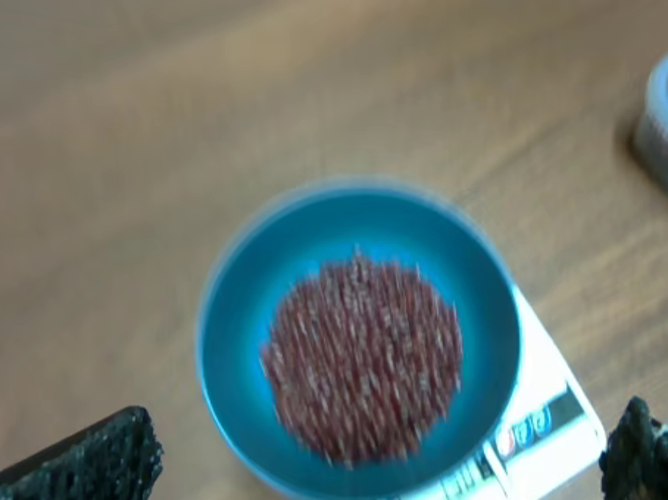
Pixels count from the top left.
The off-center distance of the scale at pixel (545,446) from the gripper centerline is 4 inches right.
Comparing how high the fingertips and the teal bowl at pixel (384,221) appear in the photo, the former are lower.
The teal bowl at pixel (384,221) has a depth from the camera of 12 inches.
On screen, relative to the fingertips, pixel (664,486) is lower.
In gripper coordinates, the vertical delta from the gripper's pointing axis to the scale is 7 inches down.
